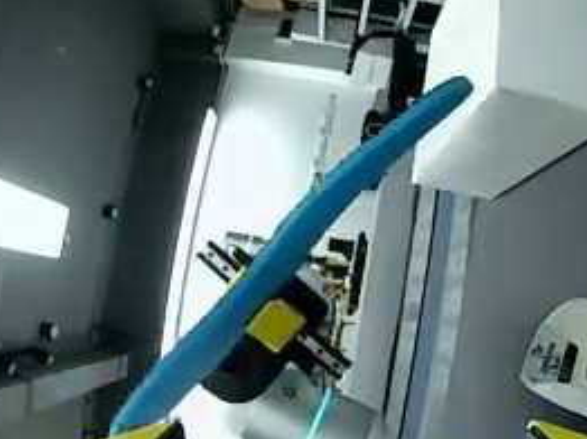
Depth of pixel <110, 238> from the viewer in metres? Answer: 4.9 m.
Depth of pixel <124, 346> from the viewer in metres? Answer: 4.8 m.
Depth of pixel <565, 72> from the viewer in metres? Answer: 0.4 m.
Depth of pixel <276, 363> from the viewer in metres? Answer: 0.3 m.
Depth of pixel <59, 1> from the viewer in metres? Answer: 3.1 m.
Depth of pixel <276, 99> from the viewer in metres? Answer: 5.1 m.
